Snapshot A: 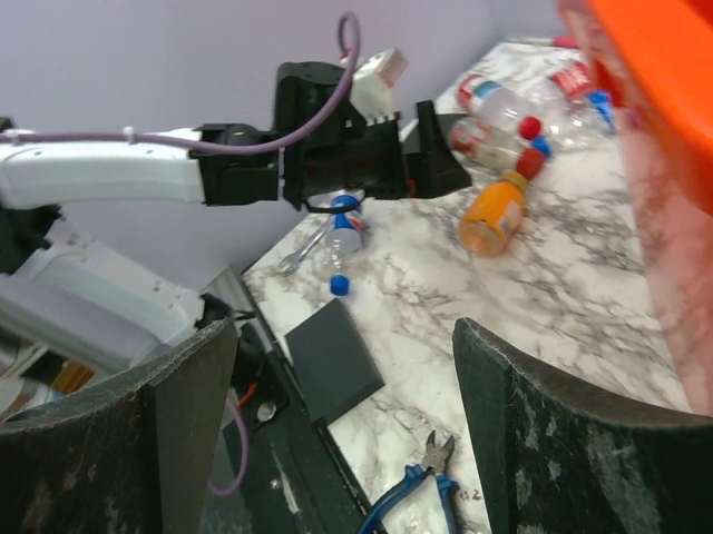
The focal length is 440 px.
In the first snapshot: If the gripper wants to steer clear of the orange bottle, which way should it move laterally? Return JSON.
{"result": "left"}
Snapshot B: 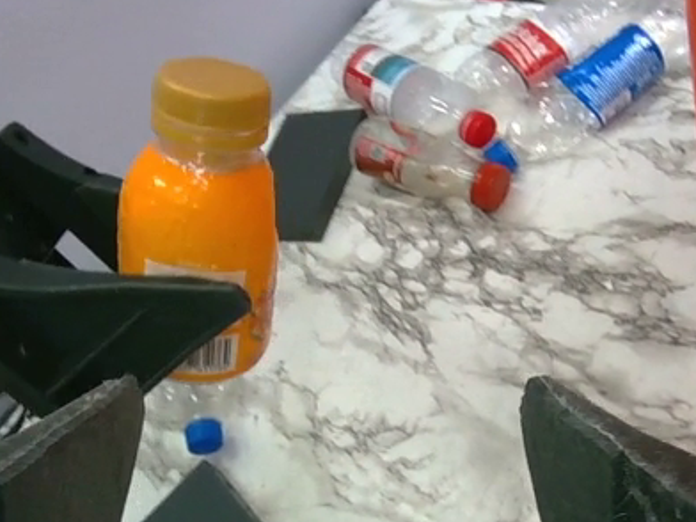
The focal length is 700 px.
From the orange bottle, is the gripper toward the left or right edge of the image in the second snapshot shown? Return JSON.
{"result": "right"}
